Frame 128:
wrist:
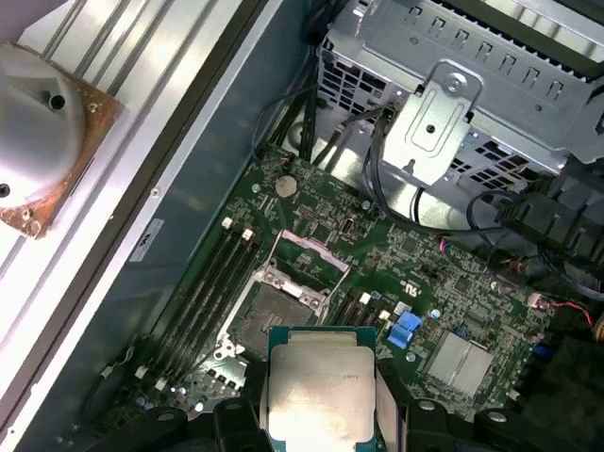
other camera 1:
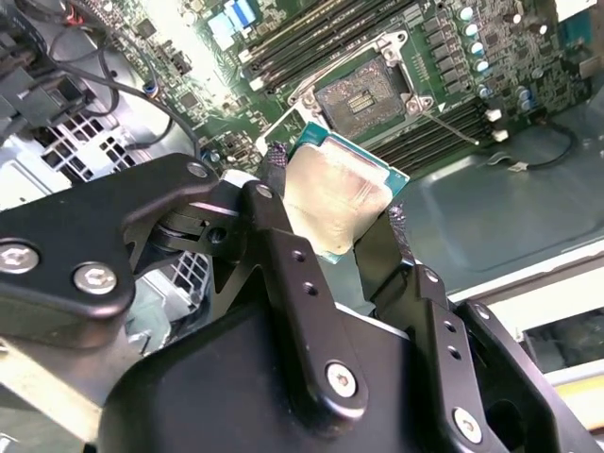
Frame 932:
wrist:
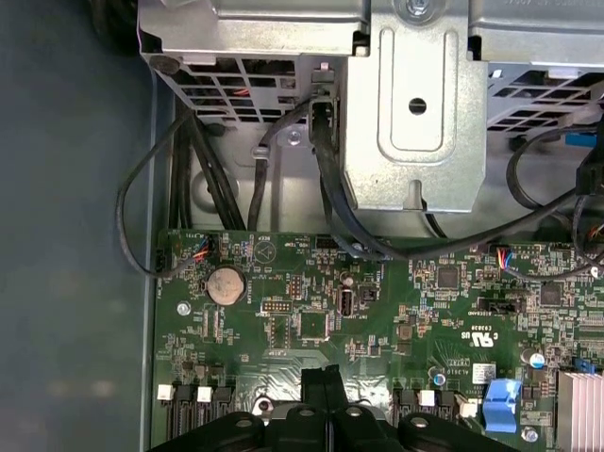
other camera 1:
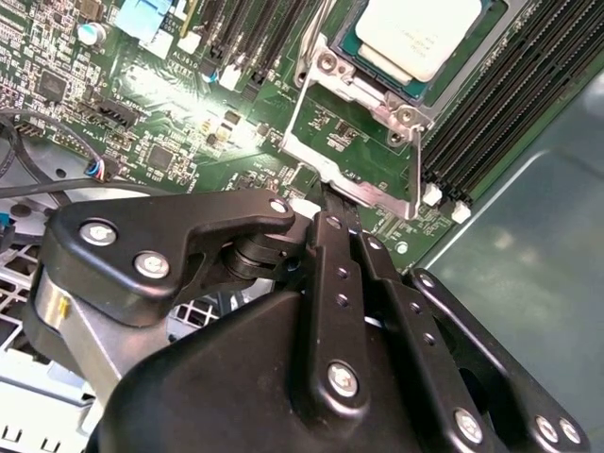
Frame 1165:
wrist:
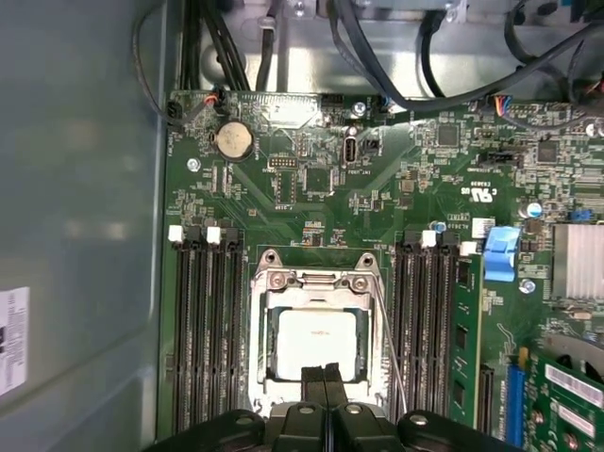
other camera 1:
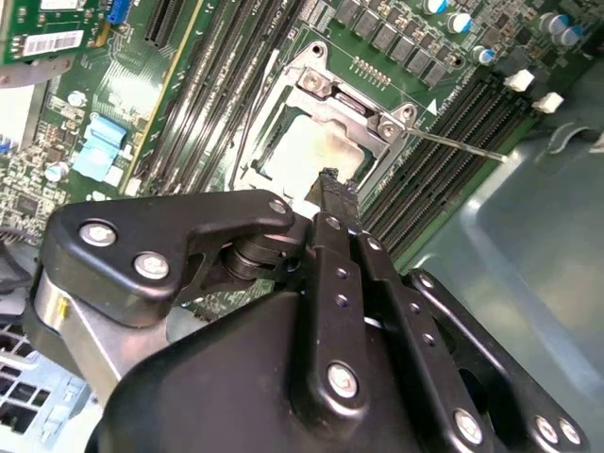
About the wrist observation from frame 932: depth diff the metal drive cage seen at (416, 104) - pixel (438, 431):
0.033 m
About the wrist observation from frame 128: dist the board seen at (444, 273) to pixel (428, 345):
0.065 m
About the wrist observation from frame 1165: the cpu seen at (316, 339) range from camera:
0.206 m
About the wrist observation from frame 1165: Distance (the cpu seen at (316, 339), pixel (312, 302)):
0.020 m
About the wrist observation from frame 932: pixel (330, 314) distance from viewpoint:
0.208 m
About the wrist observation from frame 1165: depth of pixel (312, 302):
0.208 m
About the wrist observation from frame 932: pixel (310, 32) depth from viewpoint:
0.129 m
